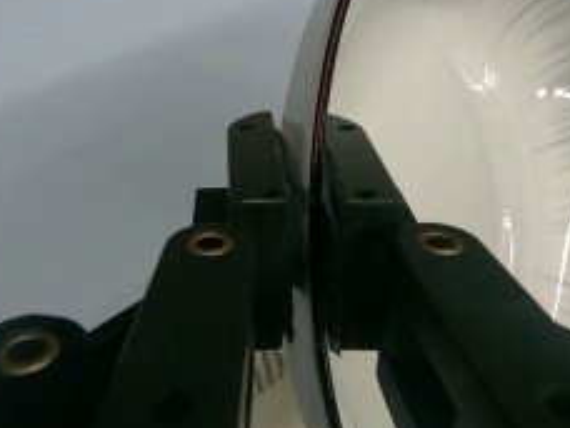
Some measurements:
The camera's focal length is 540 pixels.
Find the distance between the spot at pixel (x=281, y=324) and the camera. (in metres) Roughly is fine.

0.09

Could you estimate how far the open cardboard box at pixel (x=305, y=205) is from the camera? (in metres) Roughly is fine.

not in the image

